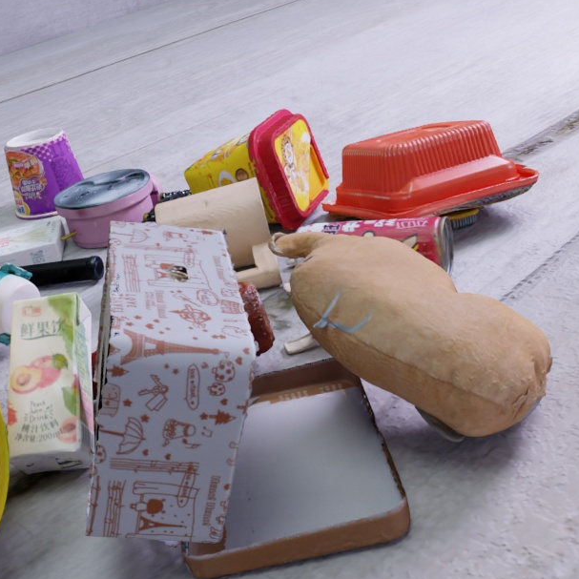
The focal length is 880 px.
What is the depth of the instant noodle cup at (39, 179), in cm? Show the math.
Endpoints: (36, 130), (53, 215)
Physical span ≈ 11.8 cm
Span in pixels = √((53 − 36)² + (215 − 130)²) = 87 px
Depth = focal length × physical span ÷ span in pixels = 880 × 11.8 ÷ 87 = 119.4 cm
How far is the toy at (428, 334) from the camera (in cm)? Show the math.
Endpoints: (272, 238), (541, 399)
Physical span ≈ 20.8 cm
Span in pixels = √((541 − 272)² + (399 − 238)²) = 313 px
Depth = focal length × physical span ÷ span in pixels = 880 × 20.8 ÷ 313 = 58.5 cm
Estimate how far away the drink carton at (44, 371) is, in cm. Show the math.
Endpoints: (50, 296), (50, 471)
Physical span ≈ 12.6 cm
Span in pixels = 471 − 296 = 175 px
Depth = focal length × physical span ÷ span in pixels = 880 × 12.6 ÷ 175 = 63.4 cm
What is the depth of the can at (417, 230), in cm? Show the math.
Endpoints: (298, 228), (451, 270)
Physical span ≈ 14.0 cm
Span in pixels = √((451 − 298)² + (270 − 228)²) = 159 px
Depth = focal length × physical span ÷ span in pixels = 880 × 14.0 ÷ 159 = 77.5 cm
